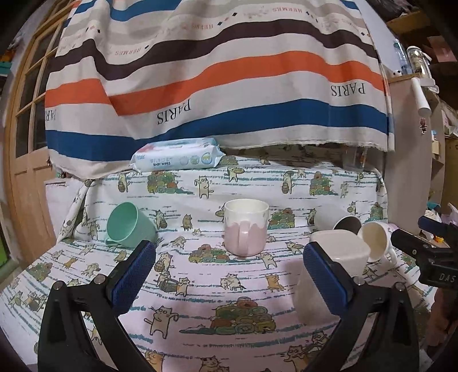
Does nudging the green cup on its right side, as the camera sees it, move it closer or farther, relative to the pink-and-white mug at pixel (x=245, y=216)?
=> farther
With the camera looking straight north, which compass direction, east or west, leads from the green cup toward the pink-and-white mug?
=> east
